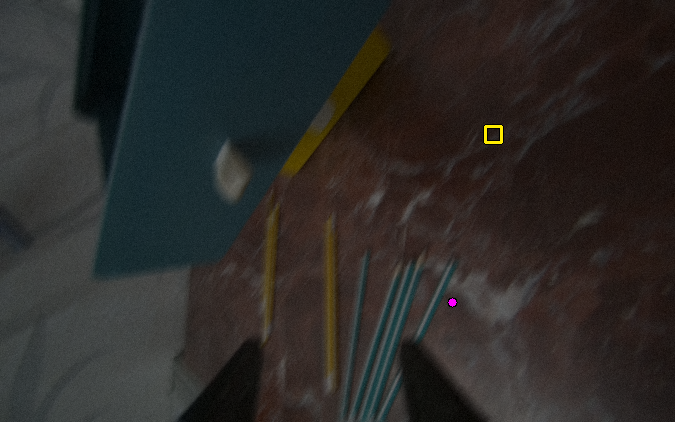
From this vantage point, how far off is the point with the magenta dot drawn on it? about 7.9 inches
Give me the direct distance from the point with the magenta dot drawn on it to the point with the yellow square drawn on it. about 5.2 inches
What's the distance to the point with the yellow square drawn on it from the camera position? about 7.5 inches
